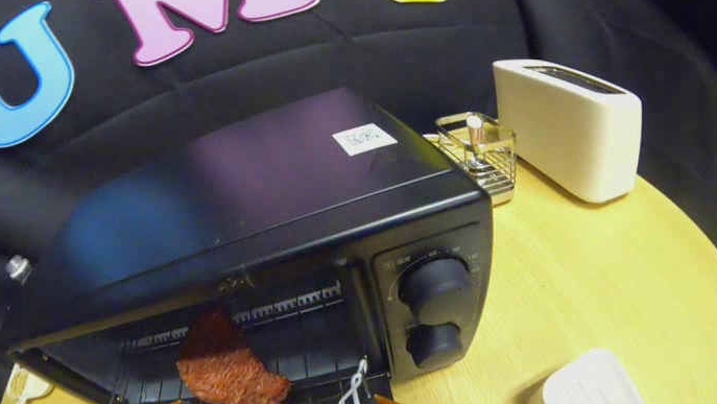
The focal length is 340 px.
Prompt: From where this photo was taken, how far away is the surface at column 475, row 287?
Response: 18.2 centimeters.

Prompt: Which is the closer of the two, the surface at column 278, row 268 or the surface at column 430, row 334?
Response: The surface at column 278, row 268.

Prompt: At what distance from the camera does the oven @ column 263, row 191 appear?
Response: 18.5 centimeters.

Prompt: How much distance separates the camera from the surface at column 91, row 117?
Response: 48.3 centimeters.

